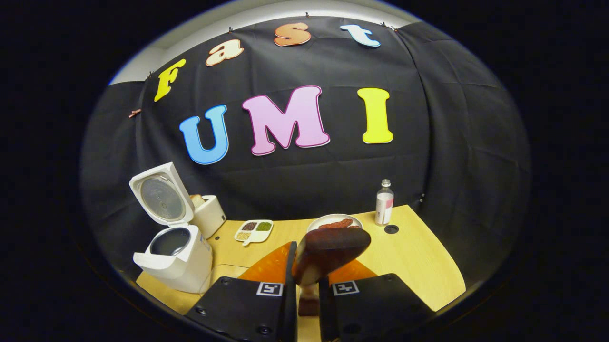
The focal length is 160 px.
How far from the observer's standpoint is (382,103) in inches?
23.27

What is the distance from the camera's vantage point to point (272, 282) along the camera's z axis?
68 millimetres

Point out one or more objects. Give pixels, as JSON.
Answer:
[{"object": "wooden spoon", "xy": [330, 249]}]

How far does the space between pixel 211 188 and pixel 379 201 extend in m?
0.82

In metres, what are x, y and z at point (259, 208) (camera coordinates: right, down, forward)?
(-0.250, 0.204, 0.774)

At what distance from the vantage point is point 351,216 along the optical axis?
0.56 meters

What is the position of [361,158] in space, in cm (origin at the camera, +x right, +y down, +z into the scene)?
(25.8, -8.3, 67.8)

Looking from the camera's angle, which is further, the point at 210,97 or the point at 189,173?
the point at 189,173

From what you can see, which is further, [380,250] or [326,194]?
[326,194]

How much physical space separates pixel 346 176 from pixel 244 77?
2.459ft

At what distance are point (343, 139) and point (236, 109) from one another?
0.53 m

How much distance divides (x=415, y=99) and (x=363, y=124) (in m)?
0.39

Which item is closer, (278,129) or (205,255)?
(205,255)

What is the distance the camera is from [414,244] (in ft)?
1.12

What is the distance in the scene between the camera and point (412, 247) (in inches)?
13.23

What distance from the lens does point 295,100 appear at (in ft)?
1.98

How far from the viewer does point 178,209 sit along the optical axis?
0.38m

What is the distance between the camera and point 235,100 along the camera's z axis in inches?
23.54
